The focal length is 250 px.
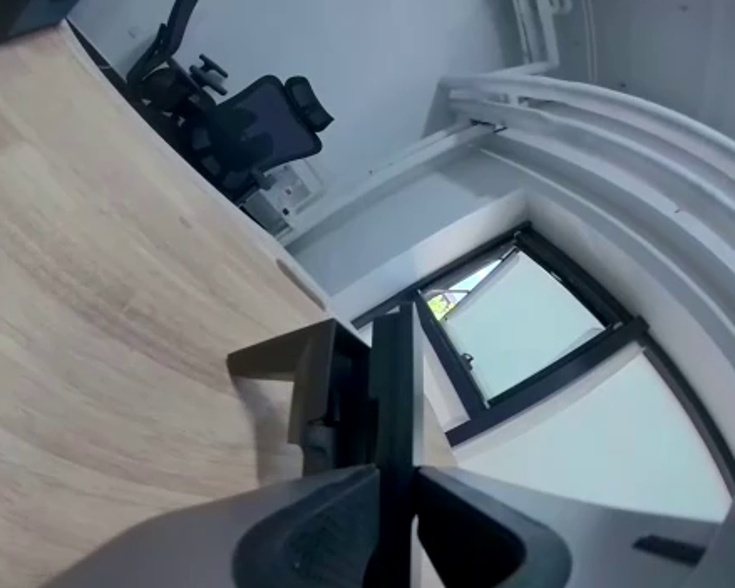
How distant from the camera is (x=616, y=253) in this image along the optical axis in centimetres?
80.7

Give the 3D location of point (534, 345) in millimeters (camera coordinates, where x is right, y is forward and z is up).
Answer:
(884, 1148, -247)

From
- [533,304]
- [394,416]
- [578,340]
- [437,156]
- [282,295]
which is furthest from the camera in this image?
[437,156]

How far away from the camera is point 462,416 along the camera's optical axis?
965 millimetres

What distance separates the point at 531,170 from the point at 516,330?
1.02 m

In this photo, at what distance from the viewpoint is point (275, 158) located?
1209 mm

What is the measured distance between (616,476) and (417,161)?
2.05 meters

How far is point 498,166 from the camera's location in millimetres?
1537

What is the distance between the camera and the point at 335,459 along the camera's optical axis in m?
0.11

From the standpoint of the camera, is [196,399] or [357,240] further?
[357,240]

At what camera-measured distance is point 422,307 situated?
4.720 ft

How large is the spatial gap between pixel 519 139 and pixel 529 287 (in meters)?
0.97

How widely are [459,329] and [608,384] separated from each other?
913 mm

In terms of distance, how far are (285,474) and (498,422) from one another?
98.1cm

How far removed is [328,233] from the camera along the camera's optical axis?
1962mm

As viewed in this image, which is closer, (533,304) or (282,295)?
(282,295)

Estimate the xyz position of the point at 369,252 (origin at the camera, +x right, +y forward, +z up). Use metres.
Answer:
(0.009, 1.533, 0.251)

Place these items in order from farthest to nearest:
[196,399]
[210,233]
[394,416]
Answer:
[210,233] → [196,399] → [394,416]

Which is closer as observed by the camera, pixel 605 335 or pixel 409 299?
pixel 605 335

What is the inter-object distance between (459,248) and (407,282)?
36.6 cm

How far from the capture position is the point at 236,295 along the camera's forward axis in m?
0.23

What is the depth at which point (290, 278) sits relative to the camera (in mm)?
365

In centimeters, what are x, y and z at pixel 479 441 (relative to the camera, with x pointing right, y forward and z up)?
(48.4, 90.2, -62.7)
